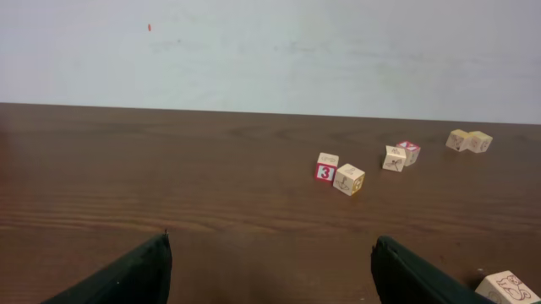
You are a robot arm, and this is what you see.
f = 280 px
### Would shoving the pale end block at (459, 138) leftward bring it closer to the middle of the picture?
yes

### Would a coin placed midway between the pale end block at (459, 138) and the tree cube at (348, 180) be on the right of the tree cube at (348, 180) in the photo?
yes

